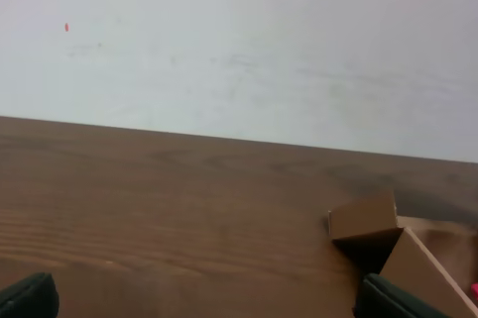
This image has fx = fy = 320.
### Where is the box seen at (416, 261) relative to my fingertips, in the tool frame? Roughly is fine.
The gripper should go 6 inches to the right, 3 inches down and 4 inches forward.

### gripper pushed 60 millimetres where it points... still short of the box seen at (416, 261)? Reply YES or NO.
YES

